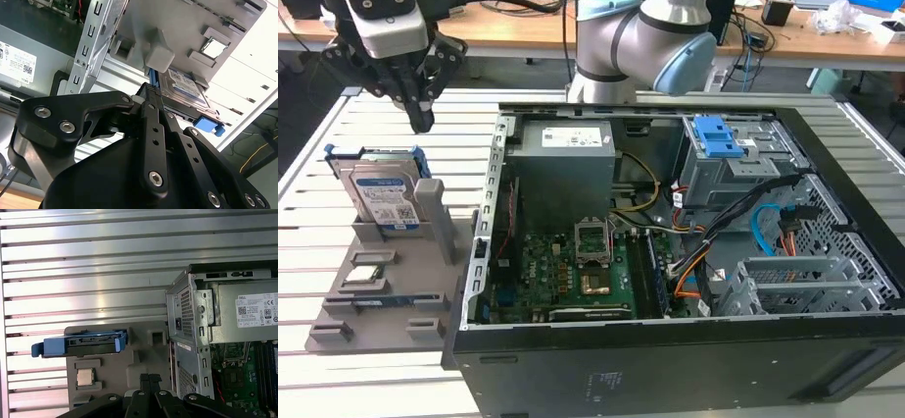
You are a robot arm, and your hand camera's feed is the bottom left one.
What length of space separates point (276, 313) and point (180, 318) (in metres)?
0.144

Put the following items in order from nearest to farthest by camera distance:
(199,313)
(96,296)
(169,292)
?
(199,313) < (169,292) < (96,296)

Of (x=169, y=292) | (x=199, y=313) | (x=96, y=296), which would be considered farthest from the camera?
(x=96, y=296)

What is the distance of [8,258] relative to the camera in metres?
0.381

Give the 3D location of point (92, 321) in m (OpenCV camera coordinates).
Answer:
(-0.099, 0.012, 0.379)

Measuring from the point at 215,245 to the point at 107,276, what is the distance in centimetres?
25.7

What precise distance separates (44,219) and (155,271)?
27.8 cm

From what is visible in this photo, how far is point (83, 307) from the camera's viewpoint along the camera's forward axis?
1.246 feet

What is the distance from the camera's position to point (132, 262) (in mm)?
386

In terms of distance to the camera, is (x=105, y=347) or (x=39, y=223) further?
(x=39, y=223)

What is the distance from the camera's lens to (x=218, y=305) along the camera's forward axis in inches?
8.37

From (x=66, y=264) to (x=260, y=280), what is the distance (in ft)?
1.200

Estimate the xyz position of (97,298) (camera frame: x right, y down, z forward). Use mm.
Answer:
(-89, -37, 381)

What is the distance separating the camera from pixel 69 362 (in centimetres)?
36.4

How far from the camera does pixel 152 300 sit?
0.383 metres

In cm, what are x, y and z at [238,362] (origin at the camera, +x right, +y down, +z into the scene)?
(21.0, 9.8, 35.8)

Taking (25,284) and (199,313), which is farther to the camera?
(25,284)

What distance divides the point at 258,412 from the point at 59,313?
0.474 m

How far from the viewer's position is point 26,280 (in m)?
0.382

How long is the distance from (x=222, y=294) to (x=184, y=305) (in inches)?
3.31

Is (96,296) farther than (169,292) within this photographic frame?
Yes

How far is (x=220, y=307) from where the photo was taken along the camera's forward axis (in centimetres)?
22.3

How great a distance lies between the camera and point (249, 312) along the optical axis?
0.734 feet
